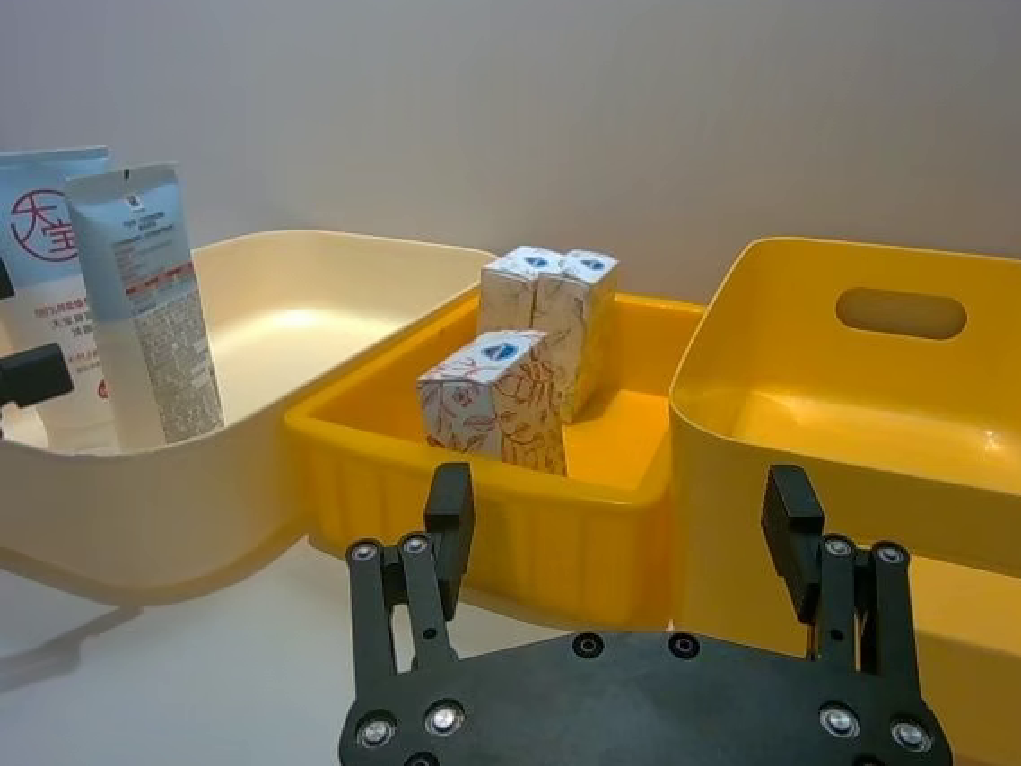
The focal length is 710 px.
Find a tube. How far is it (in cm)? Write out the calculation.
Location: (137, 266)
Edge pixels: (93, 317), (197, 296)
Span in pixels = sqrt((197 - 93)**2 + (317 - 296)**2) = 106 px
True span ~ 5.1 cm
Distance = focal length * true span / span in pixels = 710 * 5.1 / 106 = 34.2 cm
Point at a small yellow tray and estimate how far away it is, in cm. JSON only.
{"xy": [571, 548], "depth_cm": 28.8}
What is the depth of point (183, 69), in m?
0.613
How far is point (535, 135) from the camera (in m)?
0.520
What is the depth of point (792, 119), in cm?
45.5
